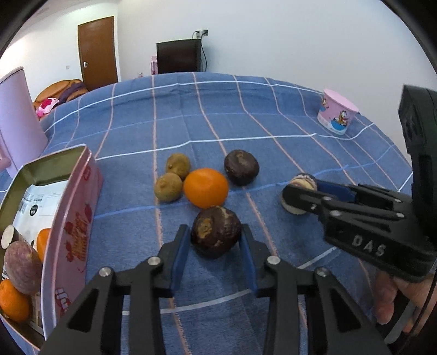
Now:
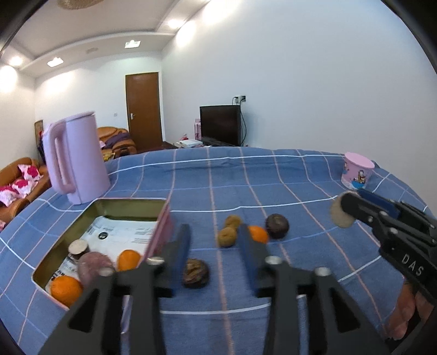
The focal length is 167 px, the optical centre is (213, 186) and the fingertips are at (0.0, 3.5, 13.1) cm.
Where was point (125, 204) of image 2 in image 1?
[56, 160]
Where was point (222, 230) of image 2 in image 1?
[161, 178]
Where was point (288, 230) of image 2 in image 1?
[257, 173]
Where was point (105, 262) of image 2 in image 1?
[24, 255]
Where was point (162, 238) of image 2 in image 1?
[80, 200]
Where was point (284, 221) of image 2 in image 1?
[250, 160]
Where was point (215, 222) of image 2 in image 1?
[154, 166]
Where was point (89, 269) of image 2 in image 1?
[11, 269]
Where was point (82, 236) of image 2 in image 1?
[15, 218]
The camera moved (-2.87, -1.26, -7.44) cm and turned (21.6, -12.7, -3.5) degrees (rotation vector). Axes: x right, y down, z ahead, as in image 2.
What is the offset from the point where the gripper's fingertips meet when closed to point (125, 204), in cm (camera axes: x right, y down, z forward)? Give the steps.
In image 1: (56, 160)
Lens distortion: too large to triangulate
Estimated depth ~ 25.3 cm
Right of the camera ~ -14.9 cm
Down from the camera ~ 2.9 cm
Offset = (right, down, depth) - fingertips = (-14.9, 2.9, 25.3) - (0.0, 3.5, 13.1) = (-14.9, -0.6, 12.2) cm
Is that point where the fingertips would close? no
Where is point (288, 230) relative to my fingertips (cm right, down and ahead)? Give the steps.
In image 1: (257, 173)
Lens distortion: too large to triangulate
Estimated depth ~ 23.9 cm
Right of the camera ~ 11.8 cm
Down from the camera ~ 6.9 cm
Offset = (right, down, depth) - fingertips = (11.8, 6.9, 23.9) - (0.0, 3.5, 13.1) = (11.8, 3.4, 10.8) cm
Is that point where the fingertips would close? no
